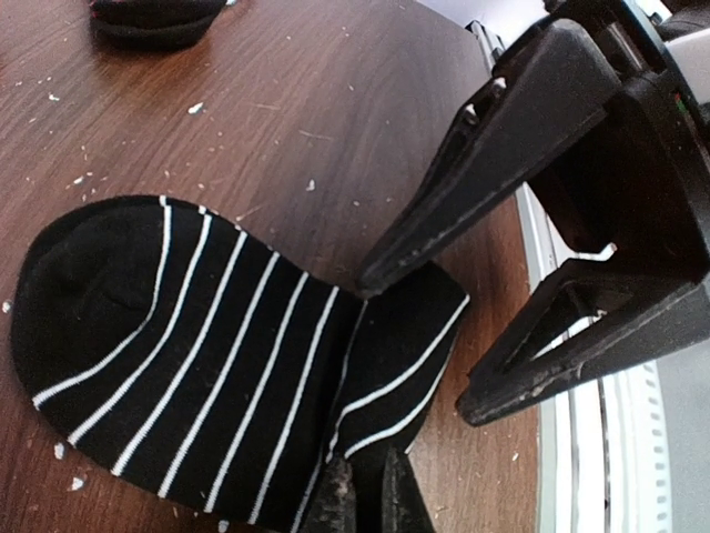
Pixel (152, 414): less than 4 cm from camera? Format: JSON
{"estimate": false}
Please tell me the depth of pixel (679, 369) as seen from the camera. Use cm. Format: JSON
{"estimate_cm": 22.7}
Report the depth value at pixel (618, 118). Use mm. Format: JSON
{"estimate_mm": 70}
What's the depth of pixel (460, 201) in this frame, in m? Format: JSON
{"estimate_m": 0.075}
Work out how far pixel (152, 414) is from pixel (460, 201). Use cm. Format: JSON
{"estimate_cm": 9.0}
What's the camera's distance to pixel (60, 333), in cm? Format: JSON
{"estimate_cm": 7.4}
